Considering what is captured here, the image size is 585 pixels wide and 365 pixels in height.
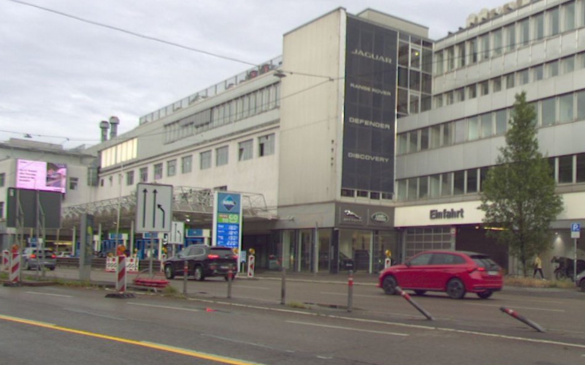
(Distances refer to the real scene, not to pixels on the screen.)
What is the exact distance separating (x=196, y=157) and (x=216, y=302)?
49.4 meters

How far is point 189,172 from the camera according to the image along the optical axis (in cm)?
6736

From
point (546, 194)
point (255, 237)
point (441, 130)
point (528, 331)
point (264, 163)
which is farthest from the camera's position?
point (255, 237)

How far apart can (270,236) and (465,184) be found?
69.3 feet

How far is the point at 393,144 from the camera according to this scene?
47097 millimetres

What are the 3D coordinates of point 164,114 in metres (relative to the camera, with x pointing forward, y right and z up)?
(74.43, -14.45, 7.57)

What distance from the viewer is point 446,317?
43.4 ft

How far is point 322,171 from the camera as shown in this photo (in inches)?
1790

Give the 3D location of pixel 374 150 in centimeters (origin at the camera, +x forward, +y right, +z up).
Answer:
(4625, 631, 237)

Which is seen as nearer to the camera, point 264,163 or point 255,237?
point 264,163

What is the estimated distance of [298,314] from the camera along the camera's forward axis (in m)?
13.6

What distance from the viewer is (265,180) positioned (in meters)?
53.4

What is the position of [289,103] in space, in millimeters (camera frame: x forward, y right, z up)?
(50233, -65, 6157)

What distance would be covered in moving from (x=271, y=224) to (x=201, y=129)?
60.2ft

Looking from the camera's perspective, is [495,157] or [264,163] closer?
[495,157]

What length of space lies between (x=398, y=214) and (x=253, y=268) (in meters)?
16.7

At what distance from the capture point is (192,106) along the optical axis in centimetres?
6785

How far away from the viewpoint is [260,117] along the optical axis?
180ft

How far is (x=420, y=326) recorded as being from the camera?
11.1 m

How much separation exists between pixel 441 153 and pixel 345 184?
7287 mm

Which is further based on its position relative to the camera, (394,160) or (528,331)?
(394,160)

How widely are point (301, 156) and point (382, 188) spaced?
6.85m

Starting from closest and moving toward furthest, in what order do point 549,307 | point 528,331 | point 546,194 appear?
point 528,331 < point 549,307 < point 546,194
